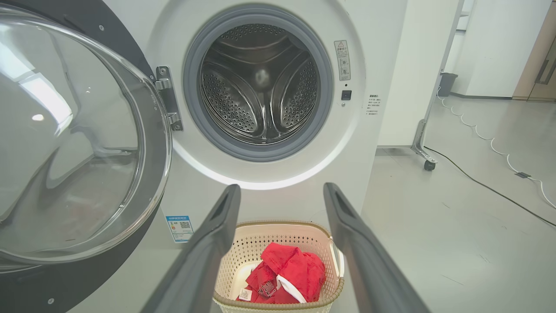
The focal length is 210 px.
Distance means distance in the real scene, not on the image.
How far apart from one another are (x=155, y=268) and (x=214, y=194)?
230 millimetres

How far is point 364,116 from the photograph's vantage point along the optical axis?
1.541 feet

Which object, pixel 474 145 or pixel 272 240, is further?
pixel 474 145

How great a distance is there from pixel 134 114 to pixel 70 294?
0.260m

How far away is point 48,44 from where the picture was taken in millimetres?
194

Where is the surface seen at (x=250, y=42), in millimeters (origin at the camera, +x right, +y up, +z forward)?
(-62, 265, 450)

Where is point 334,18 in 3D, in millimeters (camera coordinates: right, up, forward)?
(101, 274, 387)

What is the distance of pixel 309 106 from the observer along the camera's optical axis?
0.478m

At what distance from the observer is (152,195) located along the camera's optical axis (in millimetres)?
326

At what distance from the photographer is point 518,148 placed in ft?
4.274

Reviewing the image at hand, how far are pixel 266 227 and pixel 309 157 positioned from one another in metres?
0.211

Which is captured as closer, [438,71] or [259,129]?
[259,129]

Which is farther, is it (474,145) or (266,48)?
(474,145)

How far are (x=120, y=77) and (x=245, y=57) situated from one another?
0.877 ft

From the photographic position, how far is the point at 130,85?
0.293 meters

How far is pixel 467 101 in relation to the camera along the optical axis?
2297 millimetres

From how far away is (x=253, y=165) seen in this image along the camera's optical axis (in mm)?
529

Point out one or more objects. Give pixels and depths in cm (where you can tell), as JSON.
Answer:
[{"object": "drum", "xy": [260, 82], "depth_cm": 51.5}, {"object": "hinge", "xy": [167, 98]}]
